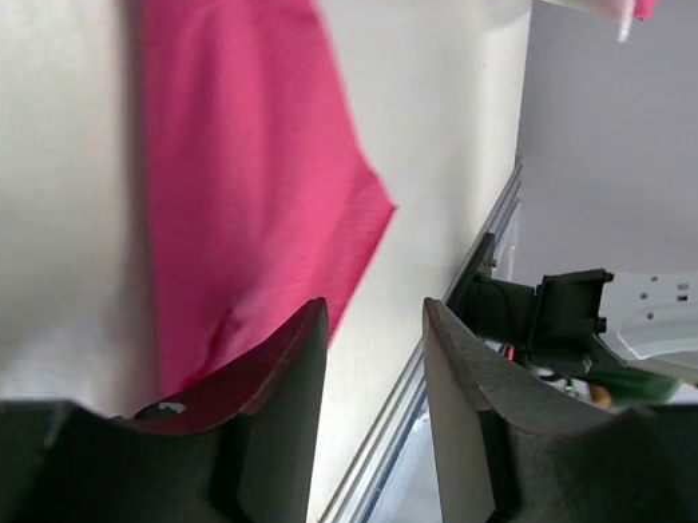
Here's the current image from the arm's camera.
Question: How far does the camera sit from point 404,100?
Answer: about 29 centimeters

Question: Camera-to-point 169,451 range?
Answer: about 5 centimeters

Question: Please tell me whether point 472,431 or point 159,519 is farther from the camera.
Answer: point 472,431

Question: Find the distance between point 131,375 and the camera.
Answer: about 15 centimeters

